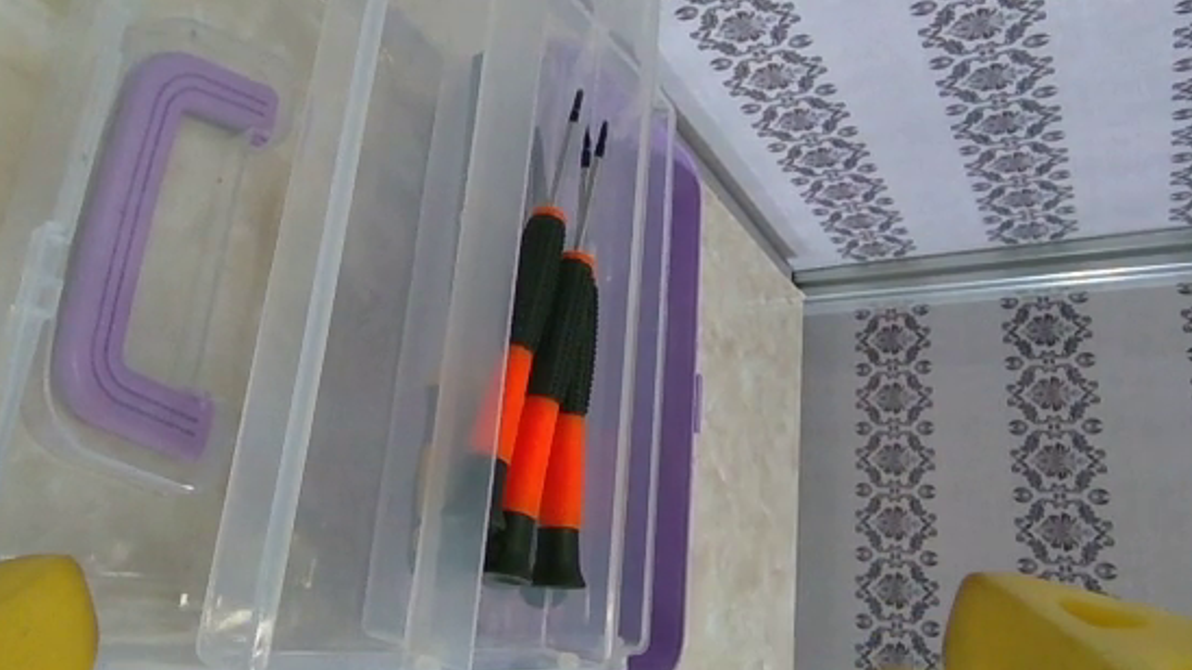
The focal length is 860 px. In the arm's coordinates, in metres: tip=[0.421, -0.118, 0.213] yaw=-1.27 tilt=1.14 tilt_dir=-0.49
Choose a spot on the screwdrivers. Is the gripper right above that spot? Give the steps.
Screwdrivers: pixel (540, 399)
Where the gripper would land: left of the picture
Gap right in the picture ≈ 0.116 m
Gap up in the picture ≈ 0.038 m
Picture right, in the arm's axes = (cos(yaw), sin(yaw)) = (cos(-1.27), sin(-1.27)) = (0.296, -0.955)
Picture up, in the arm's axes = (-sin(yaw), cos(yaw)) = (0.955, 0.296)
Move = gap right · picture right + gap up · picture up = 0.116 · (0.296, -0.955) + 0.038 · (0.955, 0.296) = (0.071, -0.100) m
Goal = tip + move = (0.421, -0.118) + (0.071, -0.100) = (0.492, -0.218) m
Length of the move = √(0.071² + (-0.100)²) = 0.123 m
Lined up (within 0.02 m)? 0.123 ≥ 0.02, so no
